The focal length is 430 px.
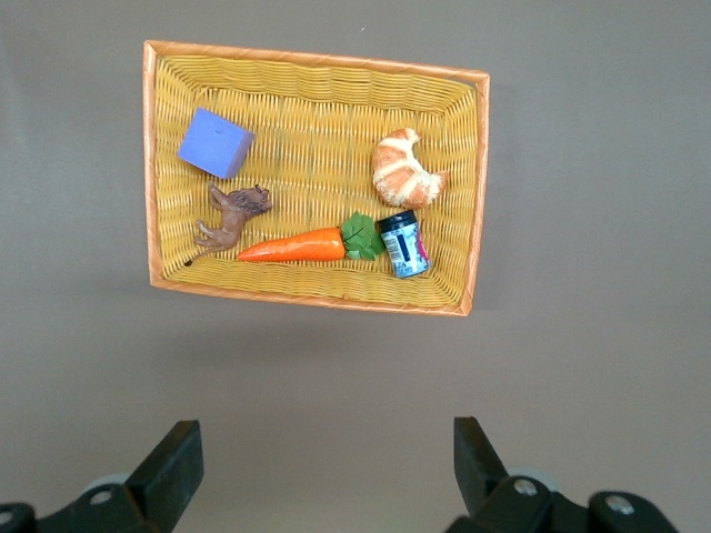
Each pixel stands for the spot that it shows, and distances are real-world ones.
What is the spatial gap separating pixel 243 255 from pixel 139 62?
0.917 ft

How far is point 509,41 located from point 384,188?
0.246 metres

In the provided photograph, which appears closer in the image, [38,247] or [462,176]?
[462,176]

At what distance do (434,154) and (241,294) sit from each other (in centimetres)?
29.8

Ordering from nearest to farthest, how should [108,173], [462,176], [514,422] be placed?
[462,176] → [108,173] → [514,422]

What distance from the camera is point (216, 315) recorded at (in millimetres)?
585

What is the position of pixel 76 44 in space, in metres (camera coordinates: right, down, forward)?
(-0.358, -0.284, 0.541)

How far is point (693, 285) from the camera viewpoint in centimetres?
57.6

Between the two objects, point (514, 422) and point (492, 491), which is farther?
point (514, 422)

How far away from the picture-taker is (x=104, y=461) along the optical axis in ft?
2.015

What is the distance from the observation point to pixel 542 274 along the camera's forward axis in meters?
0.576

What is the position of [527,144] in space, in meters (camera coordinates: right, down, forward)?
(0.218, -0.160, 0.553)

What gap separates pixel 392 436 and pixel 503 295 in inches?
9.89

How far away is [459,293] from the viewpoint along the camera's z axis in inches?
20.93

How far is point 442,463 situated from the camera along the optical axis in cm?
61.2

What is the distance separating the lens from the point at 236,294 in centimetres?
51.9

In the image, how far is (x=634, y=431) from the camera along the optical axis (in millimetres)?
604

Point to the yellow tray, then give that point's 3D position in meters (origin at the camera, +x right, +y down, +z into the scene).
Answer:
(312,56), at (-0.050, -0.234, 0.472)
